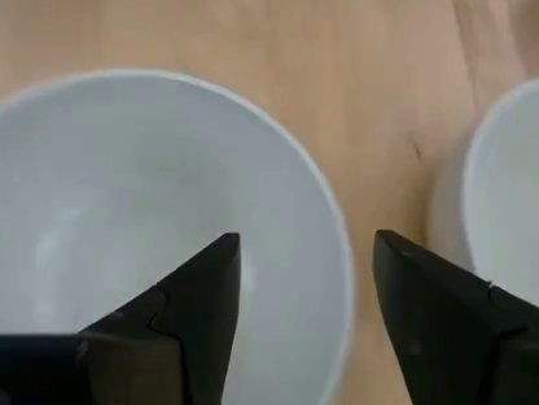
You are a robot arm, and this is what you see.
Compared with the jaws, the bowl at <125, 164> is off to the left.
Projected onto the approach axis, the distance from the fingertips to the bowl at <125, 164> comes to 8.0 centimeters.
